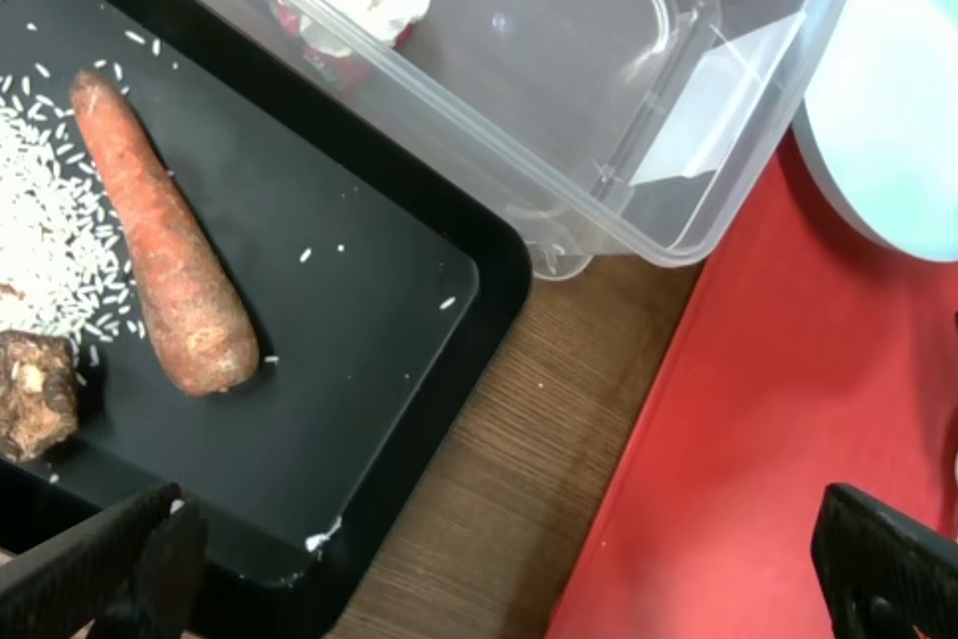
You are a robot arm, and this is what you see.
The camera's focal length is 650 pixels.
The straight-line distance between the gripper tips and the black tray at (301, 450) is 7.8 inches.
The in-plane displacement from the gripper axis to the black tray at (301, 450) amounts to 3.4 inches left and 4.3 inches down.
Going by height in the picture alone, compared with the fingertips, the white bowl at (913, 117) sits higher.
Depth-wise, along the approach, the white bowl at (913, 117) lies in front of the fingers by 12.8 inches.
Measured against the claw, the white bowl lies right.
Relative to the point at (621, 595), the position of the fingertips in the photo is higher.
